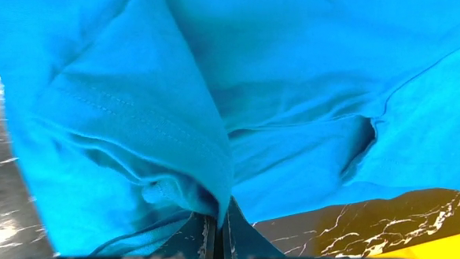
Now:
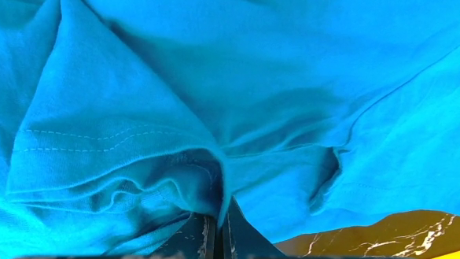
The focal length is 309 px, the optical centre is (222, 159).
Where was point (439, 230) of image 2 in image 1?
[450, 210]
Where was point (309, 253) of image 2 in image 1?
[335, 226]
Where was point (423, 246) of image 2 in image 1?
[434, 225]
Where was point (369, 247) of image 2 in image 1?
[388, 224]
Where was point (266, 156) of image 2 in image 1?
[312, 127]
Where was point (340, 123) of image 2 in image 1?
[377, 98]
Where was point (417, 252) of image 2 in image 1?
[429, 231]
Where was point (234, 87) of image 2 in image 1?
[293, 65]
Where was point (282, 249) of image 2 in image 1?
[313, 220]
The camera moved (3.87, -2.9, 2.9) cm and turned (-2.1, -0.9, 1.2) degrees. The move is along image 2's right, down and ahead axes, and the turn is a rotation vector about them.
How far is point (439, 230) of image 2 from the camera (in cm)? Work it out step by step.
Match in image 1: (450, 210)
Lens distortion: small
Corrected for the turn = (450, 210) rotated by (2.1, 0.9, -1.2) degrees = (457, 194)
Shift in y = 194 − 230 = -36 px
Pixels from centre = 194 − 159 = 35 px
Depth = (focal length × move down − pixels from centre × move ahead) / shift = (309 × (-2.9) − 35 × 2.9) / (-36) = (-896.1 − 101.5) / (-36) = -997.6 / (-36) = 27.7 cm
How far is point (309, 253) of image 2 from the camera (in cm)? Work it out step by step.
Match in image 1: (335, 226)
Lens distortion: small
Corrected for the turn = (335, 226) rotated by (2.1, 0.9, -1.2) degrees = (341, 212)
Shift in y = 212 − 253 = -41 px
Pixels from centre = 212 − 159 = 53 px
Depth = (focal length × move down − pixels from centre × move ahead) / shift = (309 × (-2.9) − 53 × 2.9) / (-41) = (-896.1 − 153.7) / (-41) = -1049.8 / (-41) = 25.6 cm
